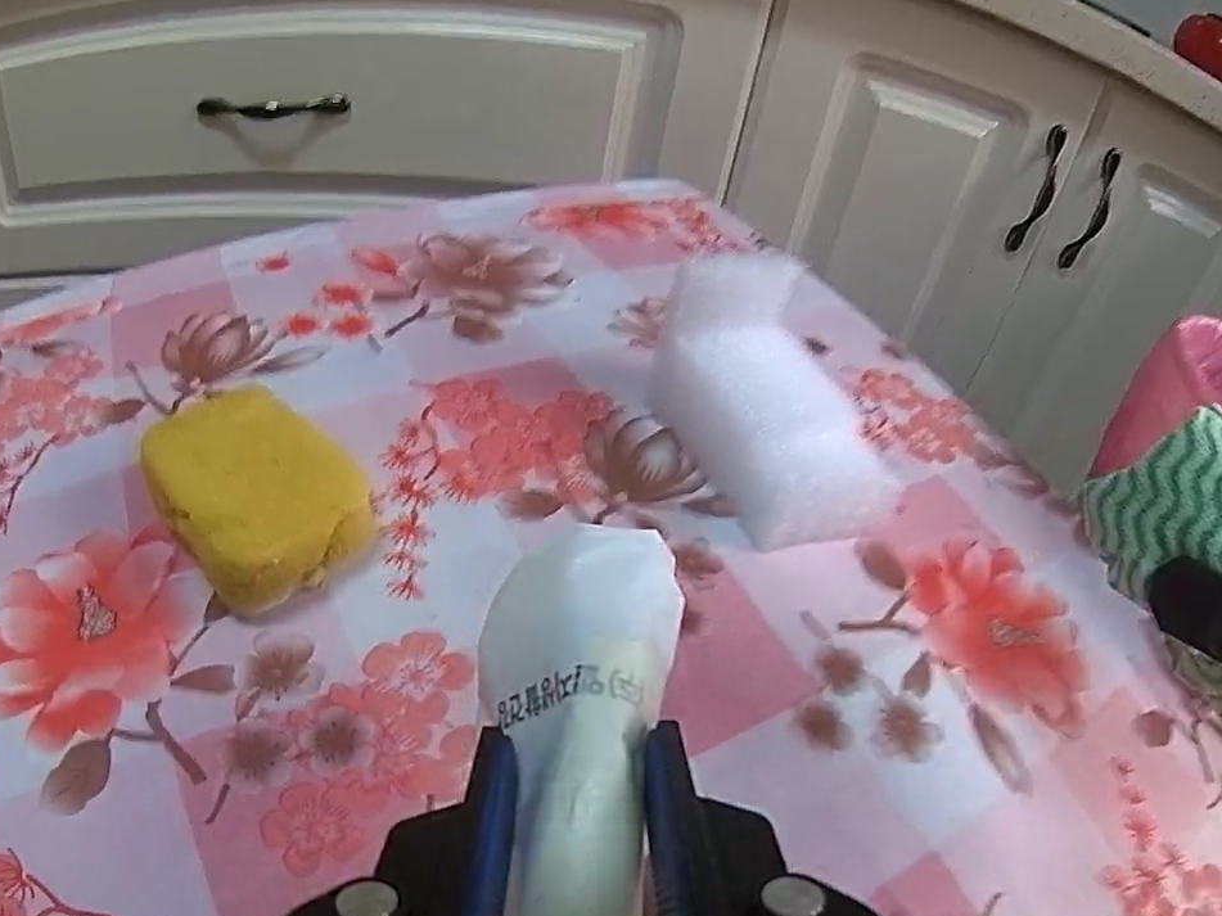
### If the cloth at (1190, 496) were slid to the white paper wrapper, which way would it move in the image, down or up?
down

### The white foam block at (772, 420) is where the cloth at (1190, 496) needs to go. Does it have to move closer to the camera or farther from the camera?
farther

### Where is the white paper wrapper relative to the cloth at (1190, 496) in the image, left or right?
left

### Taking the white foam block at (772, 420) as the reference point, is the yellow sponge to the right or to the left in the picture?
left

